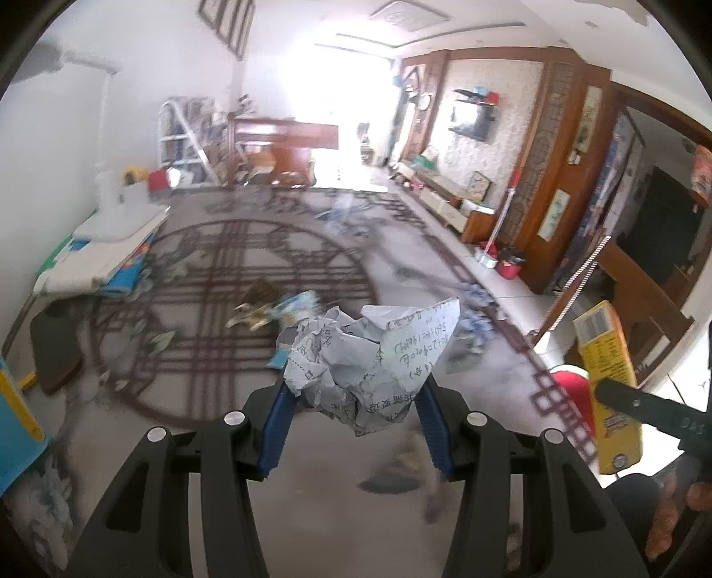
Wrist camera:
[request] Tell me how far it is between the point at column 500, row 412 and the table seen at column 187, row 311. In feet, please. Number only.
[reply] 1.3
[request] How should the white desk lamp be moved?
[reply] Hold it by its base and lift it steadily, without pulling on the thin arm.
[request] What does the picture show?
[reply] A gripper holds a crumpled sheet of printed paper over a patterned table in a bright living space, while another gripper at the right holds a yellow box.
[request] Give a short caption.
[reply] Gripper holding crumpled paper
